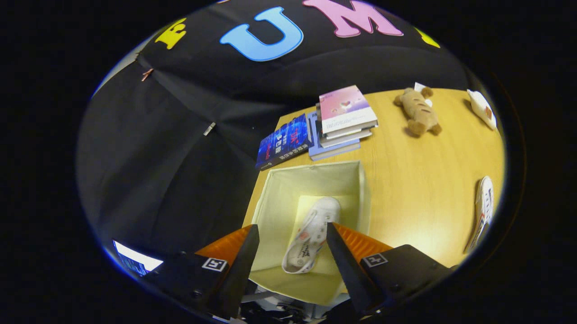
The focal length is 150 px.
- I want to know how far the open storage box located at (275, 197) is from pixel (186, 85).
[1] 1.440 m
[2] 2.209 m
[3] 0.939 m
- [3] 0.939 m
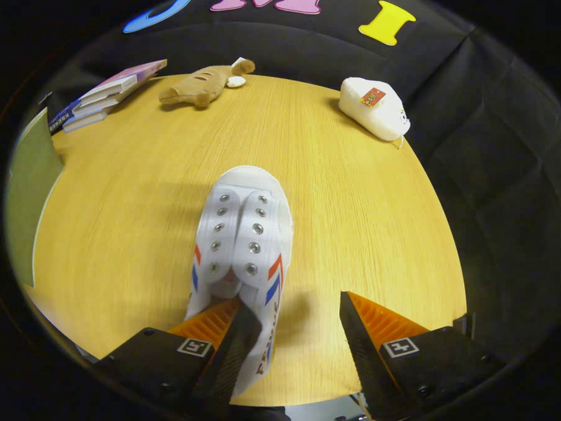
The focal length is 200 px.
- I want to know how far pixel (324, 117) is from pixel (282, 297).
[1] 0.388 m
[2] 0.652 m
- [1] 0.388 m
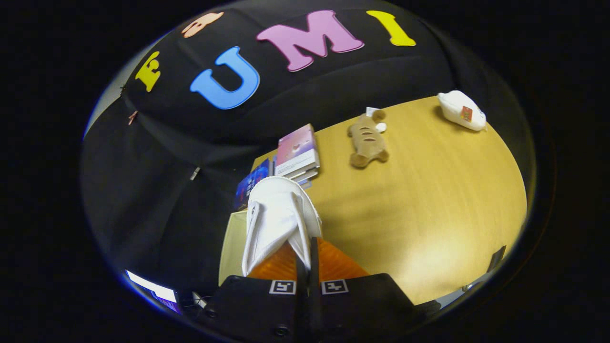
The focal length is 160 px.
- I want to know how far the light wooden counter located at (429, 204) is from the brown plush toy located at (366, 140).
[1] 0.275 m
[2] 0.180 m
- [1] 0.275 m
